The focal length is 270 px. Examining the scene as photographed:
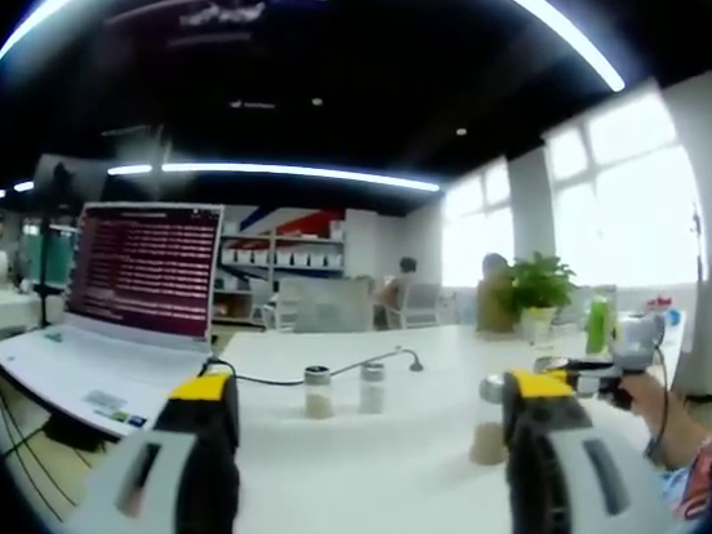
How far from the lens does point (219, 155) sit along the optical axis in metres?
3.31

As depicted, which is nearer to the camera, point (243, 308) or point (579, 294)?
point (579, 294)

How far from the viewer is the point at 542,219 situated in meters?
2.45

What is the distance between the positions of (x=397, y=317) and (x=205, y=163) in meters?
3.23

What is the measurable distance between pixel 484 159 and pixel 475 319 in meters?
3.03

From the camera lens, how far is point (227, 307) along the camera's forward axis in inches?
184.06

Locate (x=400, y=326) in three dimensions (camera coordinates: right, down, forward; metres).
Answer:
(0.473, 0.647, 2.825)

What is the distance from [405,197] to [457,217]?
1.63 m

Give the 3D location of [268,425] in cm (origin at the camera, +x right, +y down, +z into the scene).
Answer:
(-14.8, 26.2, 37.7)

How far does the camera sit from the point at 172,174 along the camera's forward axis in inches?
152.58

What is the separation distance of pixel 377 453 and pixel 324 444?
0.08 m

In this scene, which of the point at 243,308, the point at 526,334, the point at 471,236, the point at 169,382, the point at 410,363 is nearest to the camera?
the point at 169,382

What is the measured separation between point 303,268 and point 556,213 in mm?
4303

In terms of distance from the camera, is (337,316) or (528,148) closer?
(337,316)

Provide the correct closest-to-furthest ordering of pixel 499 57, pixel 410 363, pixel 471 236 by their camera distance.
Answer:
1. pixel 410 363
2. pixel 499 57
3. pixel 471 236

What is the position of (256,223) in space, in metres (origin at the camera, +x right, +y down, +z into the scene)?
(-2.067, -0.873, 5.244)

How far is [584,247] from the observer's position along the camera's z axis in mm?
1911

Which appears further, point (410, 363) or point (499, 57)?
point (499, 57)

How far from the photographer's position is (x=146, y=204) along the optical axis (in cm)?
37.9

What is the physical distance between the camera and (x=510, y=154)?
284.8 centimetres

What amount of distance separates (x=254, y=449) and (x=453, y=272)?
14.057ft

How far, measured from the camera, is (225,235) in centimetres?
487.5

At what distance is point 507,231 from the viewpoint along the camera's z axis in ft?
10.04
